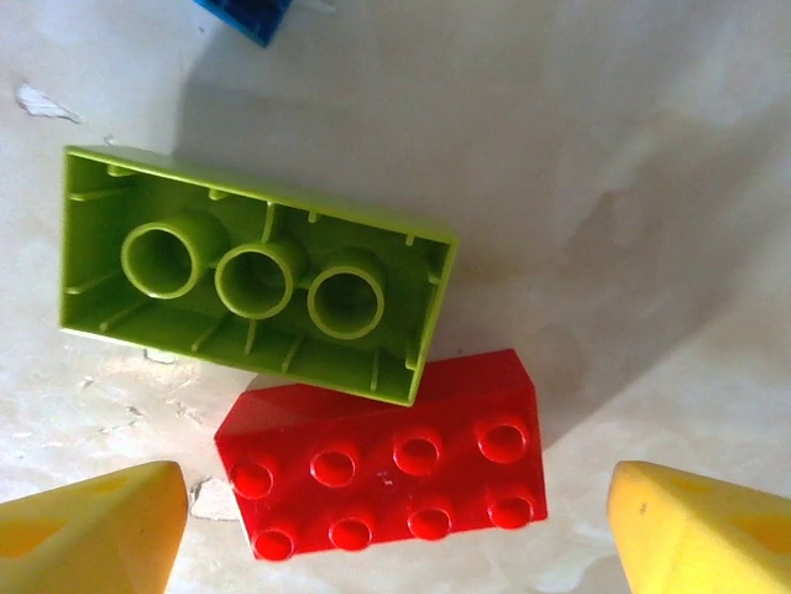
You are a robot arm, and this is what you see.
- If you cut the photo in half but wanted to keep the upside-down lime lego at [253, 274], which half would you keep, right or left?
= left
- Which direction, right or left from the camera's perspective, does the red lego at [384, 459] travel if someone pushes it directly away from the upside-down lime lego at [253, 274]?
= right
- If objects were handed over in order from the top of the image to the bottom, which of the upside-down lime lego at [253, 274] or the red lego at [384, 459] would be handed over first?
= the upside-down lime lego
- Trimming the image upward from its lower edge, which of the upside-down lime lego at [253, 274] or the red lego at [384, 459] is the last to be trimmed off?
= the upside-down lime lego
